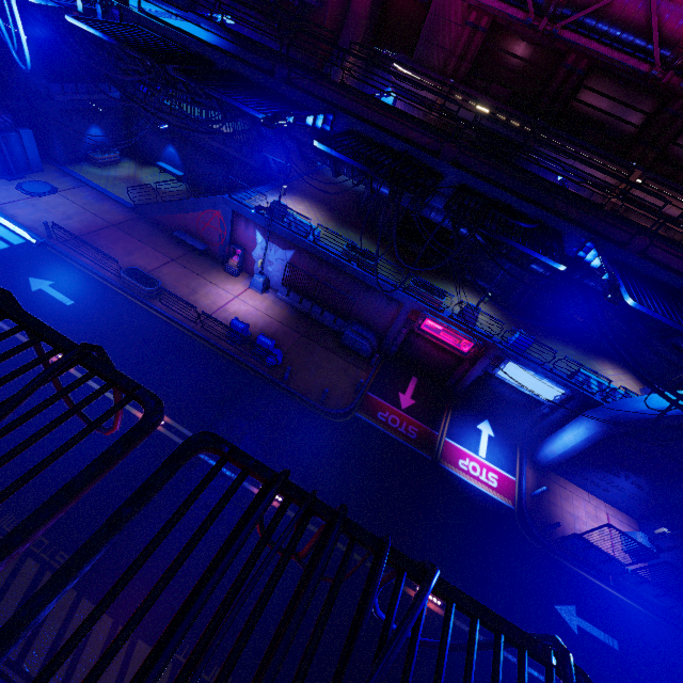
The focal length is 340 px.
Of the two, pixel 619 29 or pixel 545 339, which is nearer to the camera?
pixel 619 29

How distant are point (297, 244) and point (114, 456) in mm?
19877

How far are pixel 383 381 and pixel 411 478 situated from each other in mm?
5964

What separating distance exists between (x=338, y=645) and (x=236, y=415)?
382 inches

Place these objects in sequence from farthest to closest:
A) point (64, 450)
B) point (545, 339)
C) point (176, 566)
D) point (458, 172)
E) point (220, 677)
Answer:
point (545, 339) > point (458, 172) > point (64, 450) > point (176, 566) > point (220, 677)

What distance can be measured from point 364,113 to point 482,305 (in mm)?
14712

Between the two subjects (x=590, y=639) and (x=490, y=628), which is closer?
(x=490, y=628)

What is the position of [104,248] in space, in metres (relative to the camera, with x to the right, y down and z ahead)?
(-14.76, -5.81, 21.23)

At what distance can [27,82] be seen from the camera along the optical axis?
75.6 feet

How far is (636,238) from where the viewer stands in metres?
10.5

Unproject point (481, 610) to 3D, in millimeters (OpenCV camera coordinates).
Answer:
(864, 1658, 2102)

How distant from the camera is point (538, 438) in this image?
2130 centimetres

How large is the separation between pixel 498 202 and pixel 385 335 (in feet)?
44.2

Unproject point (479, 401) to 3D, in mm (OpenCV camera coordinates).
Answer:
(9023, 3937, 22297)

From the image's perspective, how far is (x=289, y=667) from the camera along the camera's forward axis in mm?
11047

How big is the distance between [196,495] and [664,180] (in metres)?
23.2

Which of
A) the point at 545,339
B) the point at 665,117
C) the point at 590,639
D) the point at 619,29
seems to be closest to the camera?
the point at 619,29

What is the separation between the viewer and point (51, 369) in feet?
7.38

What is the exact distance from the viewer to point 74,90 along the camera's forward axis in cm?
2402

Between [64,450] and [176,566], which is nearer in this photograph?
[176,566]

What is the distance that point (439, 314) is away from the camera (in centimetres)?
1906

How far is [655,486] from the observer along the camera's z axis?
691 inches

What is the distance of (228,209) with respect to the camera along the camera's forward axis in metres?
21.1
